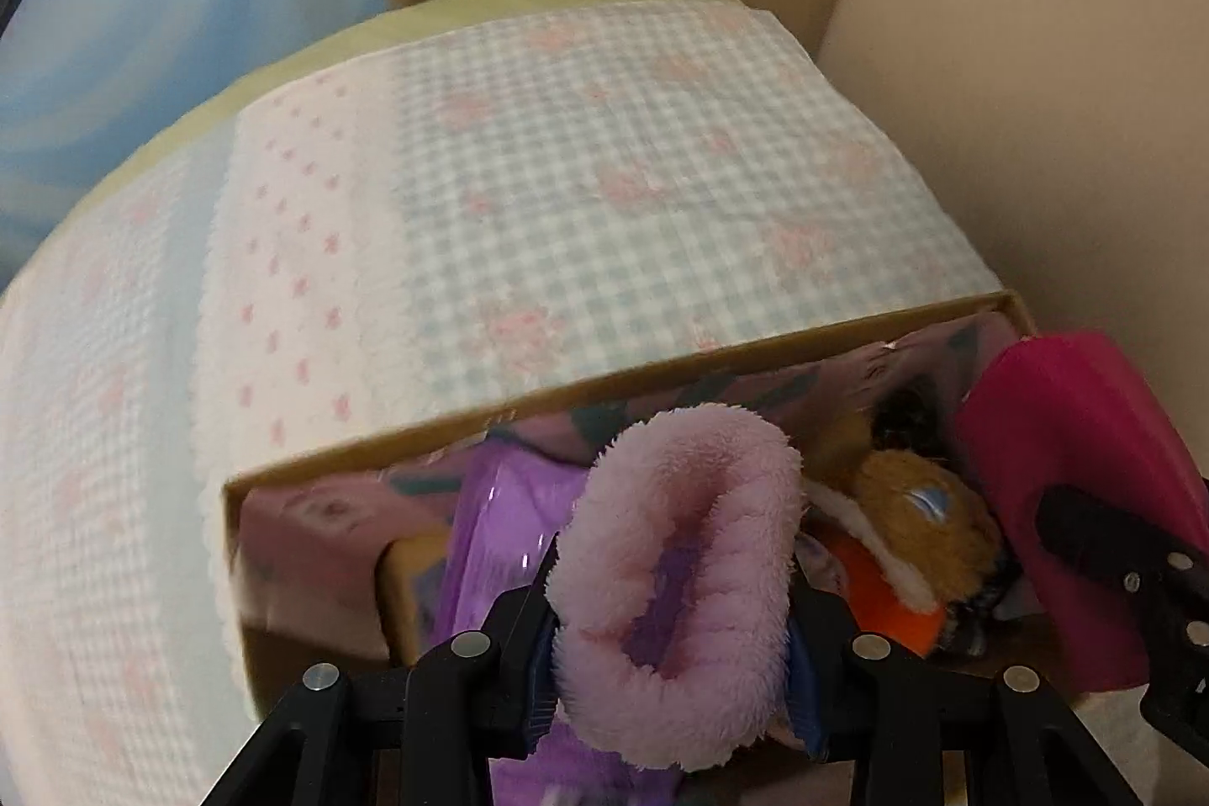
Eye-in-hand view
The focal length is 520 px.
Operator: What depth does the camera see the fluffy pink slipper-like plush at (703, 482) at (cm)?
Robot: 10.5
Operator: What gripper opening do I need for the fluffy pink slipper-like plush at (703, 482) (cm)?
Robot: 4.4
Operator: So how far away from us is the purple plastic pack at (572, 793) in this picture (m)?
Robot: 0.150
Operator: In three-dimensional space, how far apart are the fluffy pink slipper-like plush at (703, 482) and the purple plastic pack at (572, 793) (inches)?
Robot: 5.4
